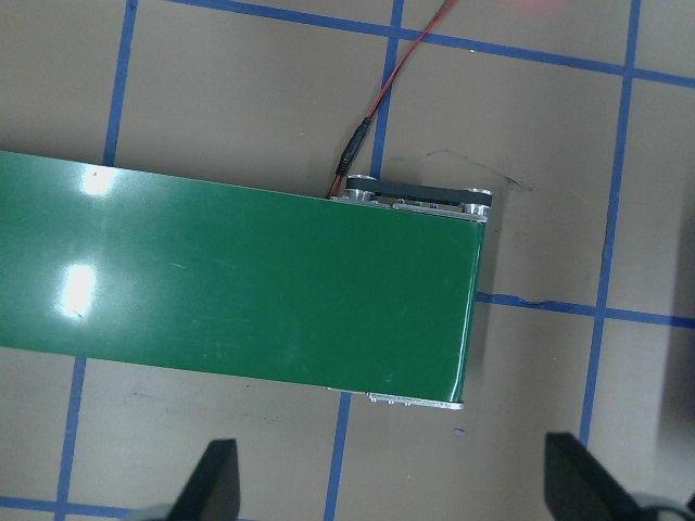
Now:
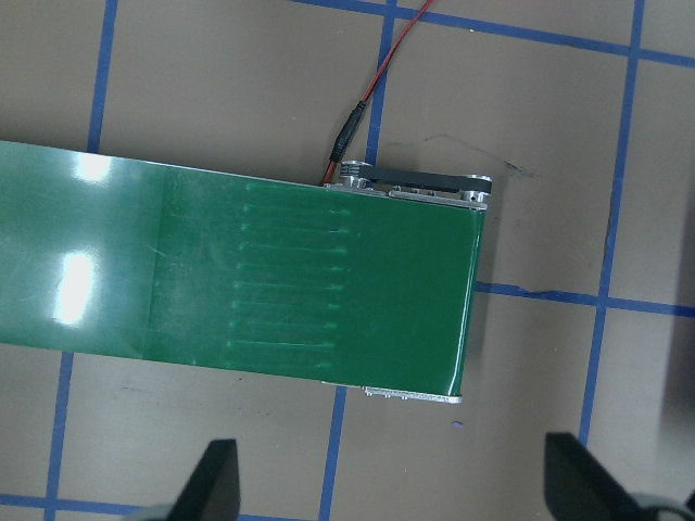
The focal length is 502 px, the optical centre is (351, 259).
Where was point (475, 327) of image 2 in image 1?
[476, 336]
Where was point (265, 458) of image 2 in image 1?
[271, 464]
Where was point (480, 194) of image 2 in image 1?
[481, 207]
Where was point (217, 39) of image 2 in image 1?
[229, 58]
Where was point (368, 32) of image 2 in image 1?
[373, 51]
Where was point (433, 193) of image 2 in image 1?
[436, 206]
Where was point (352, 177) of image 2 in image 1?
[357, 190]
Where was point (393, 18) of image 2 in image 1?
[397, 39]
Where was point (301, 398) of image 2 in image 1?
[306, 405]
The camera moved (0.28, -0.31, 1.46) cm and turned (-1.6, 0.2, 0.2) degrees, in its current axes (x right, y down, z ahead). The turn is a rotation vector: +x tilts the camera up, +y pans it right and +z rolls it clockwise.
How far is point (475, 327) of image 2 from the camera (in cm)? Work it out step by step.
Match in image 1: (476, 336)
Lens distortion: small
Corrected for the turn = (476, 336) rotated by (1.6, -0.2, -0.2) degrees = (474, 321)
Shift in y = 321 − 327 = -6 px, too small to triangulate
Depth ≈ 47.2 cm
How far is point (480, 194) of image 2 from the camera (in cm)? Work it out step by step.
Match in image 1: (481, 207)
Lens distortion: small
Corrected for the turn = (481, 207) rotated by (1.6, -0.2, -0.2) degrees = (479, 192)
Shift in y = 192 − 194 = -2 px, too small to triangulate
Depth ≈ 40.2 cm
